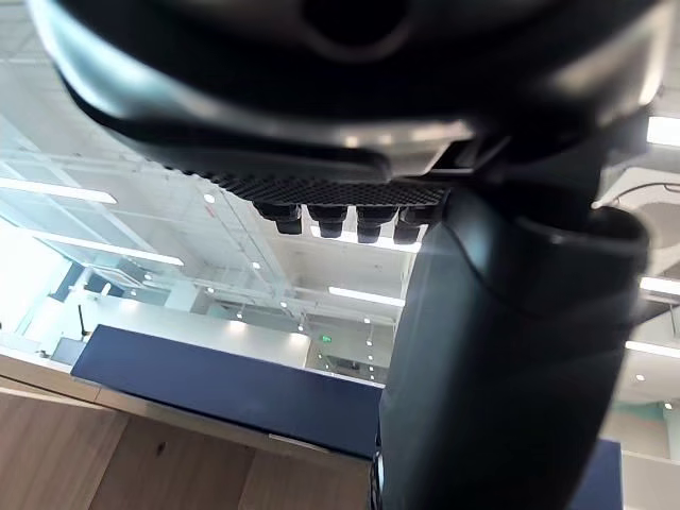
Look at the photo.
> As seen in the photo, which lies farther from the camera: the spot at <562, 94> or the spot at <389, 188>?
The spot at <389, 188> is more distant.
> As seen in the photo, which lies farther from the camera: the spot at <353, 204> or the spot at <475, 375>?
The spot at <353, 204> is more distant.
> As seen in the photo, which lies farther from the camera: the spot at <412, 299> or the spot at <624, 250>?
The spot at <412, 299> is more distant.
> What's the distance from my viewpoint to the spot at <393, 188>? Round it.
Maybe 6cm.
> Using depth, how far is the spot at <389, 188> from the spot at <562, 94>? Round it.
They're about 3cm apart.
